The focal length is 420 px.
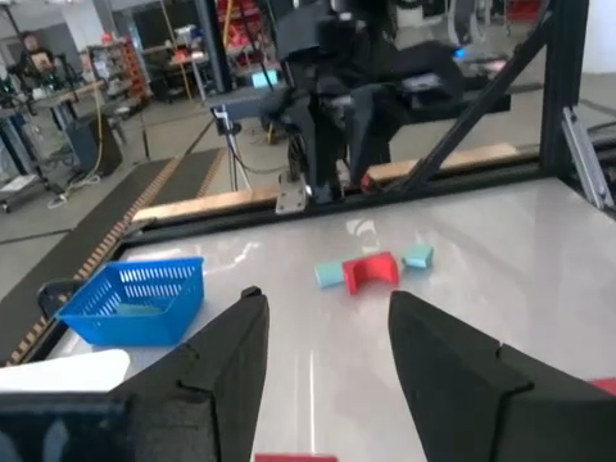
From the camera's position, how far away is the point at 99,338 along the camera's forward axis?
1.599ft

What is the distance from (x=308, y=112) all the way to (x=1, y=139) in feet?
14.26

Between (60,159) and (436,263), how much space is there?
4432 mm

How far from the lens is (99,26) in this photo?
14.313 ft

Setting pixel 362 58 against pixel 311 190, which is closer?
pixel 362 58

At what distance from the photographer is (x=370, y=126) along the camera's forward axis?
34.4 centimetres

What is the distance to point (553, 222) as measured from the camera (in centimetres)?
55.1

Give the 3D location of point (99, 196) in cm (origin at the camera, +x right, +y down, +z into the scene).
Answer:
(-179.0, -29.2, 348.5)

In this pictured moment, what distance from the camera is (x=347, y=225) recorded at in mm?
649

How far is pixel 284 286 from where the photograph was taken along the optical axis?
1.774ft

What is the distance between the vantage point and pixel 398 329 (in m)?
0.10

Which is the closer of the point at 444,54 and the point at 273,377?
the point at 444,54

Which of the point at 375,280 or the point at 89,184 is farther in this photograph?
the point at 89,184

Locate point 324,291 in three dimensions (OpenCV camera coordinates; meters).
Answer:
(0.019, 0.075, 0.514)

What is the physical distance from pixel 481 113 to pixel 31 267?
9.347 ft

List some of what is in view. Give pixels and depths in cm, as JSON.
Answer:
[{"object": "red block", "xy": [370, 272], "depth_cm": 51.2}]

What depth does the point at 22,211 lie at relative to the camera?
140.94 inches

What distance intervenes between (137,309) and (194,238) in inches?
7.56
